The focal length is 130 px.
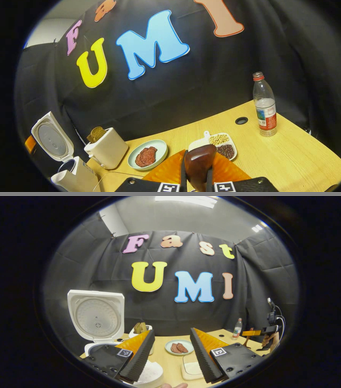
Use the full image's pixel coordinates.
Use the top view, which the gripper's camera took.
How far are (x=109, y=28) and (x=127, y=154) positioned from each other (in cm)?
81.0

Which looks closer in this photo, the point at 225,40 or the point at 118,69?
the point at 225,40

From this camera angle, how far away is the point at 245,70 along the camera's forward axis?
0.452 meters

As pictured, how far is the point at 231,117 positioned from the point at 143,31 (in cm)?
61.3

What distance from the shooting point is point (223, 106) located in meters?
0.527

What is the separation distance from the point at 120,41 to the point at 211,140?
68.3cm

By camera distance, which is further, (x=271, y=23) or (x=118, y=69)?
(x=118, y=69)

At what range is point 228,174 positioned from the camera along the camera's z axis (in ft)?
0.250

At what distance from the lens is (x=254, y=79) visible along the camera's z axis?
250 millimetres

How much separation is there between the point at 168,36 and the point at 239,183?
1.885 feet

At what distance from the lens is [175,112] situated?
1.938 feet

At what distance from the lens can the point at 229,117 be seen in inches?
18.85

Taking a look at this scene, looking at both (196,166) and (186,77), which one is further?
(186,77)

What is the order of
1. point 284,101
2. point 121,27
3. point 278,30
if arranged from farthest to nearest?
point 121,27 → point 284,101 → point 278,30

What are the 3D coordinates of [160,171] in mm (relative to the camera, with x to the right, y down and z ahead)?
(-13, 78, 92)

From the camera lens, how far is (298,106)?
1.189ft

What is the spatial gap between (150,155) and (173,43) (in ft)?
1.776

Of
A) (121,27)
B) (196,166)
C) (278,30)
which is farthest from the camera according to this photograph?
(121,27)

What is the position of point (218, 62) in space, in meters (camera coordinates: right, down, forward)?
(0.200, -0.165, 0.471)

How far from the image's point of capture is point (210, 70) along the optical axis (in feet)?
1.609

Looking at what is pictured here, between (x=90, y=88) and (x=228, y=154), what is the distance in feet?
2.766

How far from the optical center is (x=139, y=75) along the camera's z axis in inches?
22.81

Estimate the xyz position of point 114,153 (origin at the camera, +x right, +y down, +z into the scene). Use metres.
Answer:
(-0.288, 0.307, 0.486)
